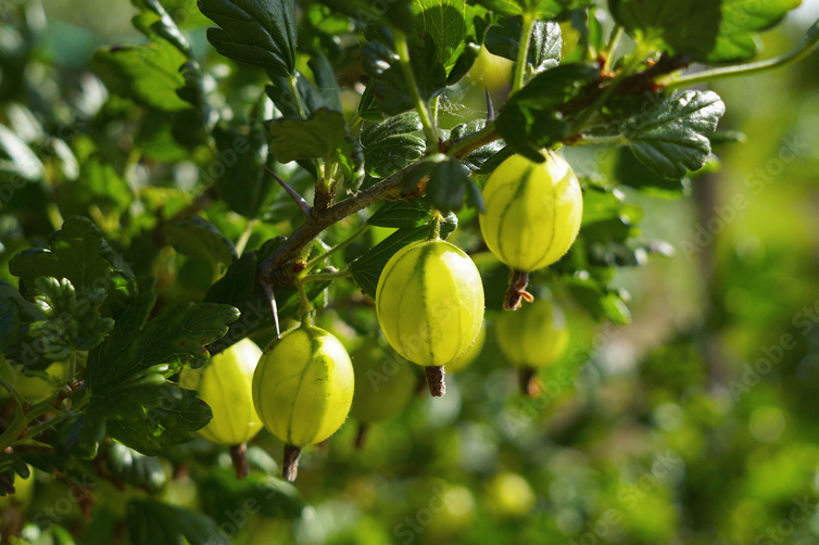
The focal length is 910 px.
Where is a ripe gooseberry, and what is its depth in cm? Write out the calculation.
Position in the image: (430, 306)
Opposite edges: (427, 241), (435, 396)
Size in the image = √((435 − 427)² + (396 − 241)²) = 155 px
Actual size ≈ 2.7 cm
Depth = focal length × actual size / size in the image = 910 × 2.7 / 155 = 15.9 cm
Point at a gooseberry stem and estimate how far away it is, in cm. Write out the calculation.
Position in the image: (417, 94)
Opposite edges: (397, 34), (436, 150)
Size in the image = √((436 − 397)² + (150 − 34)²) = 122 px
Actual size ≈ 2.0 cm
Depth = focal length × actual size / size in the image = 910 × 2.0 / 122 = 14.9 cm
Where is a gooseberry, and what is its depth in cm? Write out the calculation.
Position in the image: (530, 216)
Opposite edges: (511, 308), (543, 152)
Size in the image = √((543 − 511)² + (308 − 152)²) = 159 px
Actual size ≈ 2.8 cm
Depth = focal length × actual size / size in the image = 910 × 2.8 / 159 = 16.0 cm
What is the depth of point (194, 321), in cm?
15.9
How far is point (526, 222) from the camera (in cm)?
15.6
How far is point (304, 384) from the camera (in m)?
0.159
